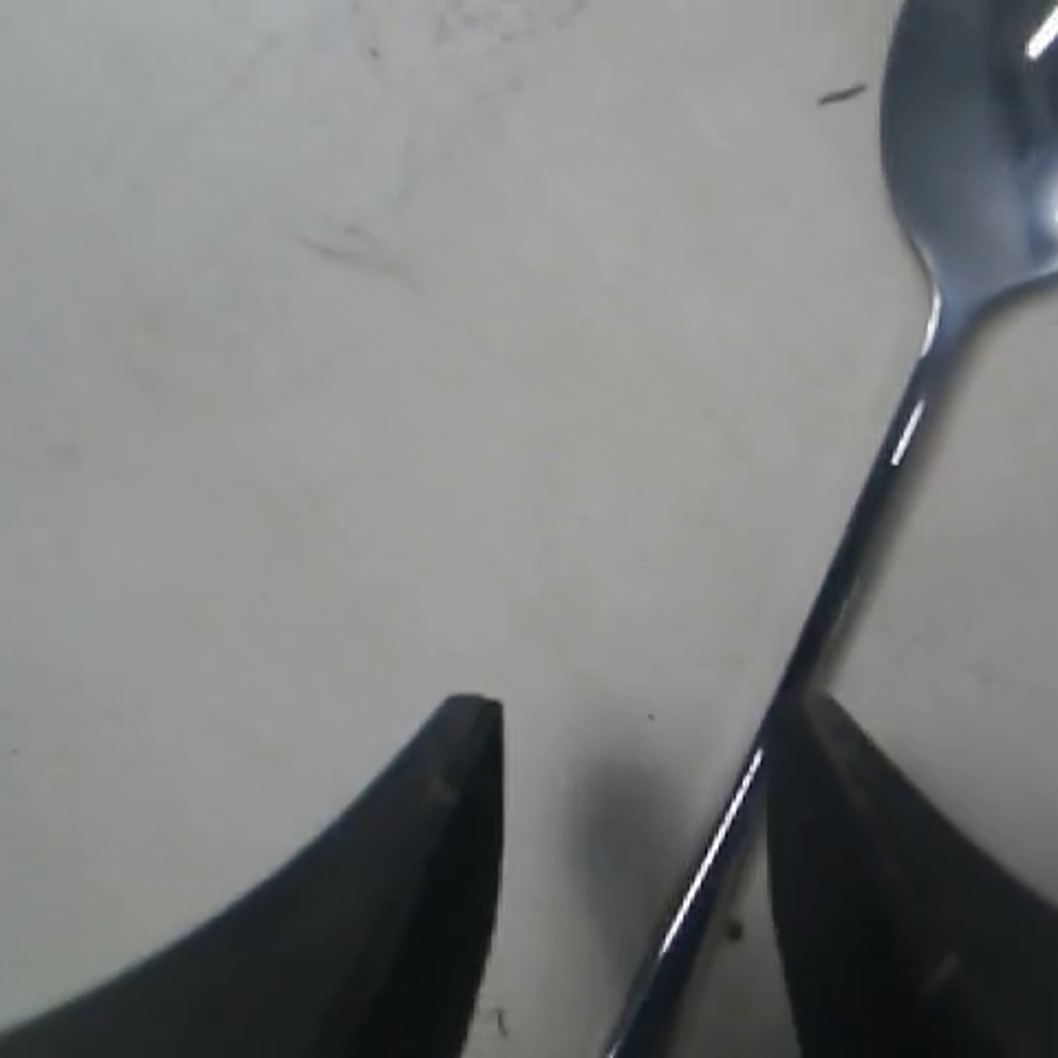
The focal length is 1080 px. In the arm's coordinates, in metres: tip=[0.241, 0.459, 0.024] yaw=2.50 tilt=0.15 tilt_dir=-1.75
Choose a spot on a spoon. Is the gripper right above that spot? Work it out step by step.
Spoon: at (1045, 155)
Going straight down, the gripper lands at: (646, 726)
Offset right in the image ≈ 0.041 m
Offset up in the image ≈ 0.068 m
Image right, in the arm's axes = (cos(yaw), sin(yaw)) = (cos(2.50), sin(2.50)) = (-0.801, 0.598)
Image up, in the arm's axes = (-sin(yaw), cos(yaw)) = (-0.598, -0.801)
Move = offset right * image right + offset up * image up = 0.041 * (-0.801, 0.598) + 0.068 * (-0.598, -0.801) = (-0.074, -0.030) m
New position = tip + move = (0.241, 0.459) + (-0.074, -0.030) = (0.167, 0.429) m
Length of the move = sqrt((-0.074)^2 + (-0.030)^2) = 0.080 m
Lined up (within 0.02 m)? 0.080 >= 0.02, so no
